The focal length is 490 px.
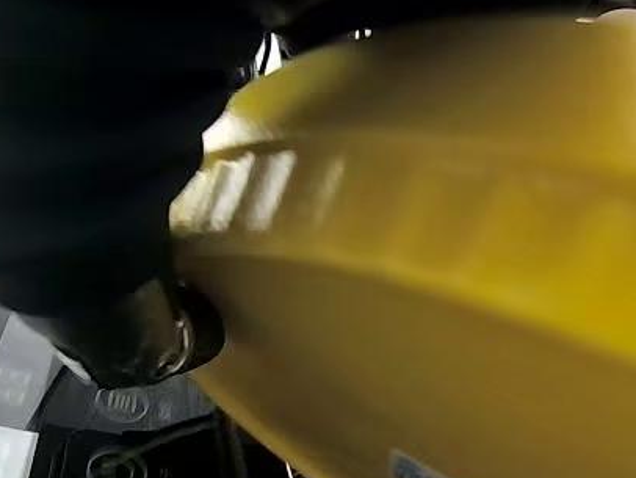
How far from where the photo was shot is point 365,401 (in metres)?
0.111

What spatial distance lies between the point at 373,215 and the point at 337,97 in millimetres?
21

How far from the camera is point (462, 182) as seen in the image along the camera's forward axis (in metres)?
0.069

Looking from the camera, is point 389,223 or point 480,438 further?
point 480,438

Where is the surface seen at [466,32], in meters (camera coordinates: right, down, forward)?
(0.022, -0.031, 0.072)

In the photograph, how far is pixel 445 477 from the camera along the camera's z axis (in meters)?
0.116

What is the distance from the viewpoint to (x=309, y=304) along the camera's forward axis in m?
0.090

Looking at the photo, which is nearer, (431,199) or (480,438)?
(431,199)

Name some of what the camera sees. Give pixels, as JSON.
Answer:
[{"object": "yellow plate", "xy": [589, 314]}]

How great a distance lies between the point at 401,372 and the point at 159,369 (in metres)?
0.048

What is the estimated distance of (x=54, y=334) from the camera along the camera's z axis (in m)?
0.086

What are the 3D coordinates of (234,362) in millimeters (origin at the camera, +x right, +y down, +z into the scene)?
(-22, 32, 131)

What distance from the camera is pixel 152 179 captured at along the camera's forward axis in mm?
68

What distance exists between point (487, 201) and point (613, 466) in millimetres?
52

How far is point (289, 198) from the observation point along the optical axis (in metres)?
0.082

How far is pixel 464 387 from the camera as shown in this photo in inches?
3.34
